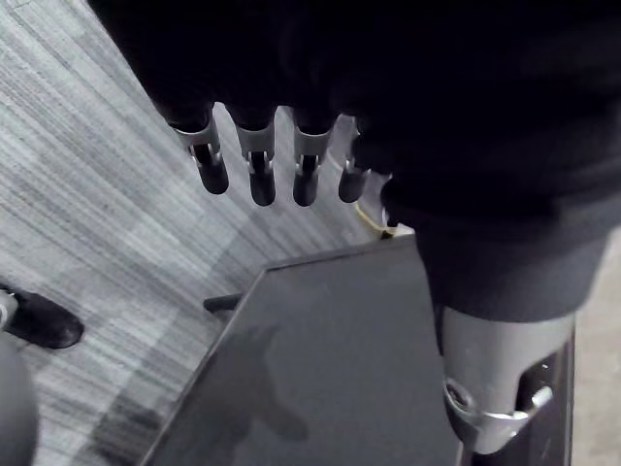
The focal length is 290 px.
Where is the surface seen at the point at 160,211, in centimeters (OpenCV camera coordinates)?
(-33.7, -6.9, 63.1)

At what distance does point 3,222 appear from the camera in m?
0.475

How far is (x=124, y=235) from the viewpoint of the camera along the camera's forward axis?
23.07 inches

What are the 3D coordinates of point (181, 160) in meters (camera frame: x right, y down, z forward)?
(-0.305, -0.186, 0.661)

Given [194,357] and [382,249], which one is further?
[194,357]

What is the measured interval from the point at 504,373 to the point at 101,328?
671 mm

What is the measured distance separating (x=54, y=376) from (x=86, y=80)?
54.4cm

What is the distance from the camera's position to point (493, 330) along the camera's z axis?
64mm

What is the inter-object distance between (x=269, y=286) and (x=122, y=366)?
0.371 metres

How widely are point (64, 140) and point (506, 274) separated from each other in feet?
2.348

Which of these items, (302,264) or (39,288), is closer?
(302,264)

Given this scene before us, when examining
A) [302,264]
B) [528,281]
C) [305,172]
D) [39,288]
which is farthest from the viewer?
[39,288]

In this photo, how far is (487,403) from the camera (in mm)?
77

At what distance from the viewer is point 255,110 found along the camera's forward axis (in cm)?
11.9

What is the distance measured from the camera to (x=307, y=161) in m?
0.159

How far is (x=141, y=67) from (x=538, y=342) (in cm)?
11.6

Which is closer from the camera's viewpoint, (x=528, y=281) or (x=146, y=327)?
(x=528, y=281)

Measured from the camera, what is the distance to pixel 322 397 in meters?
0.236

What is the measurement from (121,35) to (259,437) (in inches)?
11.41

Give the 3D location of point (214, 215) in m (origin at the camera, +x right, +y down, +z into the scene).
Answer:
(-0.247, -0.067, 0.705)

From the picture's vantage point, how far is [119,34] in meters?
0.068

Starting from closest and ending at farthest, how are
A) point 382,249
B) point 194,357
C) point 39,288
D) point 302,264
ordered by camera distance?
point 382,249, point 302,264, point 39,288, point 194,357

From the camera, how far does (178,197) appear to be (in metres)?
0.654
